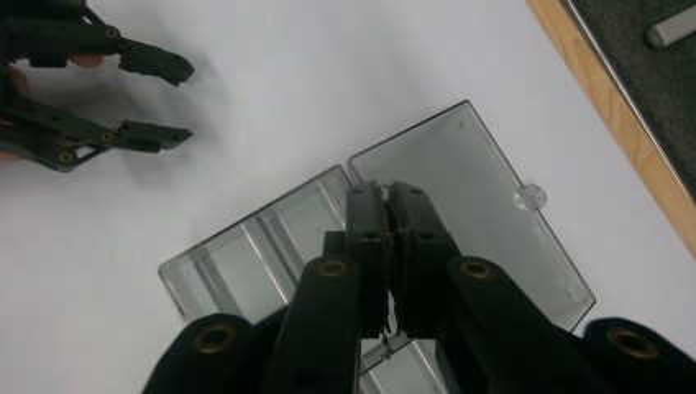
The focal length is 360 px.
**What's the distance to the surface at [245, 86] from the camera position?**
approx. 268 mm

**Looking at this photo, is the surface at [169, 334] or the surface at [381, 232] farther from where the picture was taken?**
the surface at [169, 334]

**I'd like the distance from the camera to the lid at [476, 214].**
approx. 273 mm

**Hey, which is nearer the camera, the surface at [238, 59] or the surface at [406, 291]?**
the surface at [406, 291]

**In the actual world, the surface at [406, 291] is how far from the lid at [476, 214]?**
approx. 212 mm

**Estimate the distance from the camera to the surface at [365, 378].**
approx. 246 mm

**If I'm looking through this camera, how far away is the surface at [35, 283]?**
approx. 235 mm

